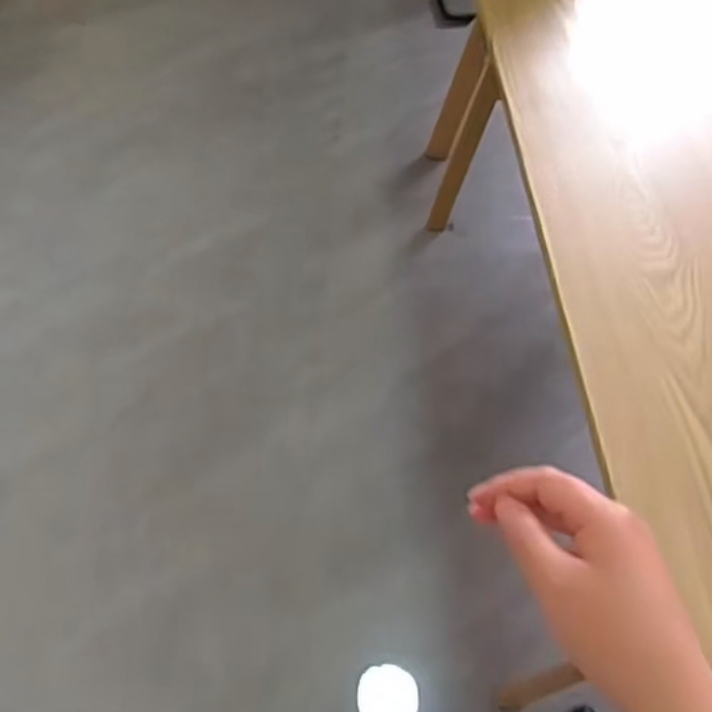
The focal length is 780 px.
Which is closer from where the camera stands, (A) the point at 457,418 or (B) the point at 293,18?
(A) the point at 457,418

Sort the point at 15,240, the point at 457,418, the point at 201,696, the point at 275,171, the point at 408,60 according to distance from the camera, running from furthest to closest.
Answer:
1. the point at 408,60
2. the point at 275,171
3. the point at 15,240
4. the point at 457,418
5. the point at 201,696

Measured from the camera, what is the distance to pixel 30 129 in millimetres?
1905

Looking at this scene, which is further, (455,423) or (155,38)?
(155,38)

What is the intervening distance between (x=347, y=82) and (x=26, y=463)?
4.386ft

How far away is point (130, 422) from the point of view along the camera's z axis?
1.504 meters

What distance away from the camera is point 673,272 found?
2.983 feet

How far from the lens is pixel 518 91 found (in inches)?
41.35

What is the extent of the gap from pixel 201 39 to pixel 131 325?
109.9 centimetres

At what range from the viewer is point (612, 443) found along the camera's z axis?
79.0 cm

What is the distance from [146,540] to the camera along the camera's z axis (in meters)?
1.424

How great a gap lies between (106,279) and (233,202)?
35.2 centimetres

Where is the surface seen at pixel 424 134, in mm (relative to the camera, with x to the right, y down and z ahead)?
(183, -596, 2054)

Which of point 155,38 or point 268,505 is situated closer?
point 268,505

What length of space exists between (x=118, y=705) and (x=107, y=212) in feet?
3.321

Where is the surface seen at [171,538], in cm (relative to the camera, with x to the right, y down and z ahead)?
(-33.4, 32.5, 142.6)

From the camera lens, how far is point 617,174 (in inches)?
39.05

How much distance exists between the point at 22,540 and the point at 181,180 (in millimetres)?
885

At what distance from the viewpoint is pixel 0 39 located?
215.2 centimetres

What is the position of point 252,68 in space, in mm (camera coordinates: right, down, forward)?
(-303, -835, 2172)

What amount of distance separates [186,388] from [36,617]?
47.1 cm

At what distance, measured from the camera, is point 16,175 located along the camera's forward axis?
177.7cm

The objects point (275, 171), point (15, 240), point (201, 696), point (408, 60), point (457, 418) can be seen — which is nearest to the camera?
point (201, 696)
